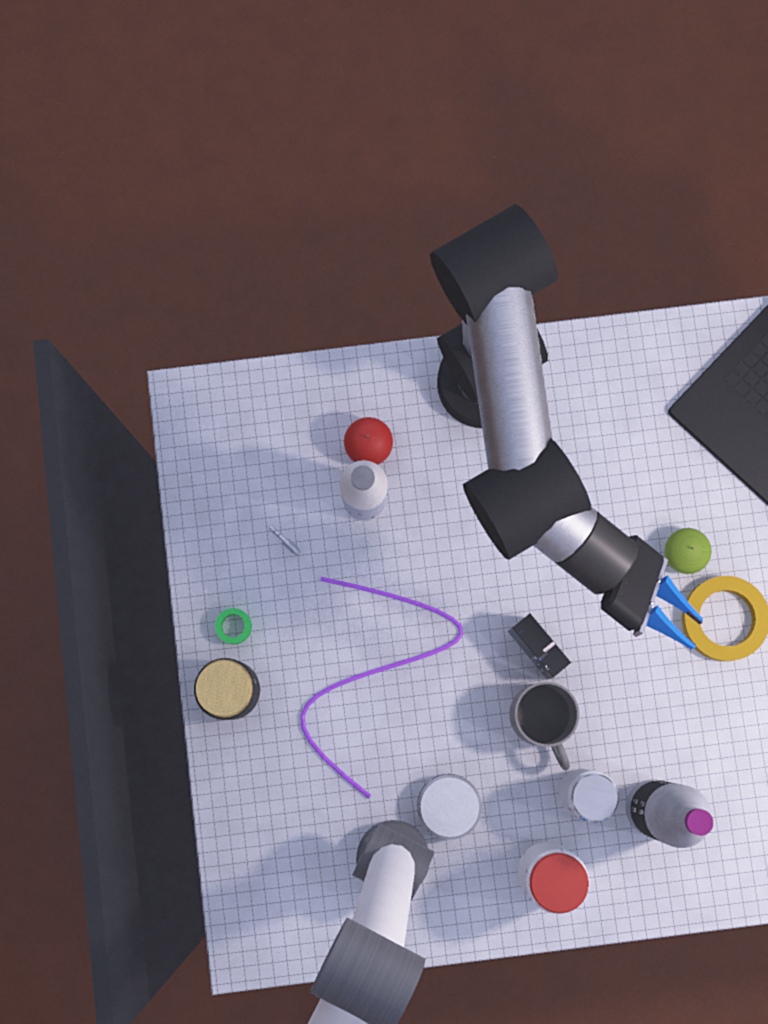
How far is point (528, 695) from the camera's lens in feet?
6.623

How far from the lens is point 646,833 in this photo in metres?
1.902

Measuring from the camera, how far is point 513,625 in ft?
6.680

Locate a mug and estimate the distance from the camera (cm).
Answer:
(545,717), 201.5 cm

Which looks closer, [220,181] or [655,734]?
[655,734]

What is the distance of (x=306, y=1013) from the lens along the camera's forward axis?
2.746 meters

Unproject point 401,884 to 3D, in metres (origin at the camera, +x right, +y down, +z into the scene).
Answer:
(0.019, 0.415, 1.661)

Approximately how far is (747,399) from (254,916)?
97.2 centimetres

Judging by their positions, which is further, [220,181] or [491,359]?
[220,181]

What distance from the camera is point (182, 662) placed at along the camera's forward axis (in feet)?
6.659

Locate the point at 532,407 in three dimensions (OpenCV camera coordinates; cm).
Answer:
(16.0, -11.3, 160.7)

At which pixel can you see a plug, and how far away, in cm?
(286, 542), 204.1 cm

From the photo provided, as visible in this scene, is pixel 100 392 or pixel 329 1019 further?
pixel 100 392

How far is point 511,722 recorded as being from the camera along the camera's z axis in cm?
200.0

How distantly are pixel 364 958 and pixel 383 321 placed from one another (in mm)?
1786

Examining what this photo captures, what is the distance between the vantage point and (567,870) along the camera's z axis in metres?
1.844

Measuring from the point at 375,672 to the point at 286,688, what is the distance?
0.403 ft

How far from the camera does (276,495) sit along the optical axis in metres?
2.062

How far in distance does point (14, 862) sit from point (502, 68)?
5.967ft
